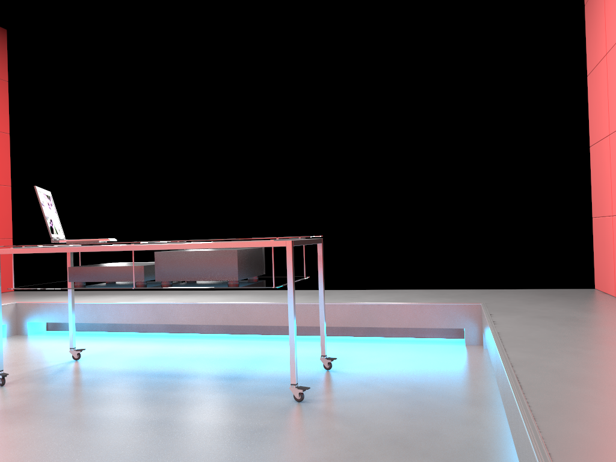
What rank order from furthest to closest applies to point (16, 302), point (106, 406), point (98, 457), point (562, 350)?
point (16, 302) → point (106, 406) → point (562, 350) → point (98, 457)

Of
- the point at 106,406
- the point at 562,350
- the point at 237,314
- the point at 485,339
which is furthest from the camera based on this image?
the point at 237,314

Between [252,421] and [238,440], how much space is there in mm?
184

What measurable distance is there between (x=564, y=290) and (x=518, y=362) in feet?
7.41

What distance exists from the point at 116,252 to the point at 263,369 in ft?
8.34

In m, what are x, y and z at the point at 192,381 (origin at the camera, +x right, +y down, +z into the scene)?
(-0.57, 0.73, 2.61)

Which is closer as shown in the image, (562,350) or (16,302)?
(562,350)

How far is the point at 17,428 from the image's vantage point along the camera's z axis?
2.02m

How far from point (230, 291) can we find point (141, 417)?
91.7 inches

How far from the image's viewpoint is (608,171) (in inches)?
131

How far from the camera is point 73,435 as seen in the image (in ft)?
6.30

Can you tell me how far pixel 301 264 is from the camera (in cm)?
432

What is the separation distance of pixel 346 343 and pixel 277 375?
837 mm

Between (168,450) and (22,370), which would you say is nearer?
(168,450)

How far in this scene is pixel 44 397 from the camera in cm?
240

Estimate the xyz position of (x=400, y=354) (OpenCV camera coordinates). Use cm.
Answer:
(53, 70, 304)

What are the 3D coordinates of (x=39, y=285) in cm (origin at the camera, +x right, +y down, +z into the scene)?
(-139, 28, 275)

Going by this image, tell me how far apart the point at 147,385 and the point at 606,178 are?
299 cm

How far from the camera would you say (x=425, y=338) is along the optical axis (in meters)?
3.44

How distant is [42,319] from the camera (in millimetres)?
4030

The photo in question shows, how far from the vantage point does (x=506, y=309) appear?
2.94 metres

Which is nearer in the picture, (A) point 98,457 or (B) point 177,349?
(A) point 98,457

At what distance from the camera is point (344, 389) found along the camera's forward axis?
2384 millimetres
